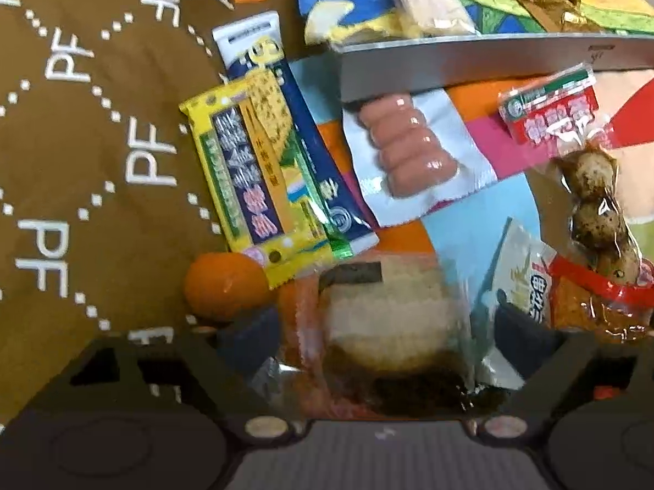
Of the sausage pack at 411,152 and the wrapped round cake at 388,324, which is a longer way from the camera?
The sausage pack.
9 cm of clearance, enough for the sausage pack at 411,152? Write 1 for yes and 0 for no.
1
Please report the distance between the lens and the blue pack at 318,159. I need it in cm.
20.5 cm.
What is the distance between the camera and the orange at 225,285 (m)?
0.152 m.
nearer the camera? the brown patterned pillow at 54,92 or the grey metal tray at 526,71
The brown patterned pillow.
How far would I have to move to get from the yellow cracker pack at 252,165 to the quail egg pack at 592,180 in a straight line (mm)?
178 mm.
